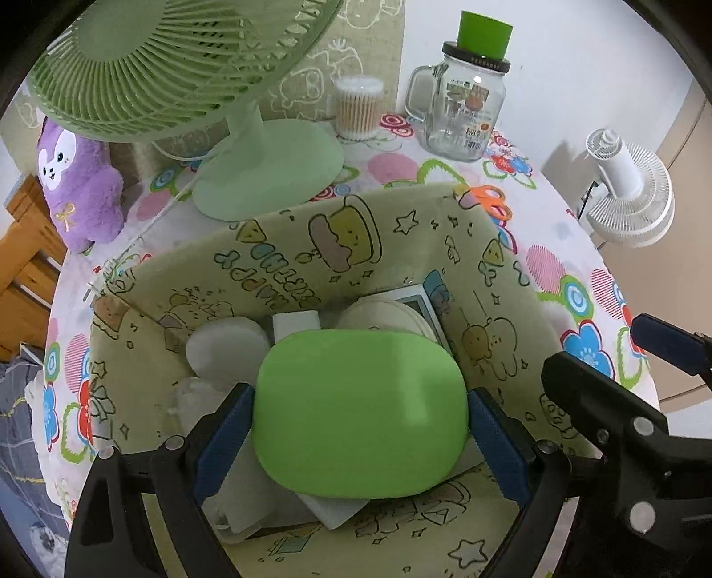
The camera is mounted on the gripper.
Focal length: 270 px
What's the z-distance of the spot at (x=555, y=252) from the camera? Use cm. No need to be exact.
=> 23 cm
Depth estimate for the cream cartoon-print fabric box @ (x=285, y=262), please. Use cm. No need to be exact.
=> 13 cm
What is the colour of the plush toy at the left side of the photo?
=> The plush toy is purple, with a white face.
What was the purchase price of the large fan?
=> The photo cannot show this.
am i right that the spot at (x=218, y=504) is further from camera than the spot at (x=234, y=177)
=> no
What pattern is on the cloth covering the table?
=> Colourful flowers and circles on white.
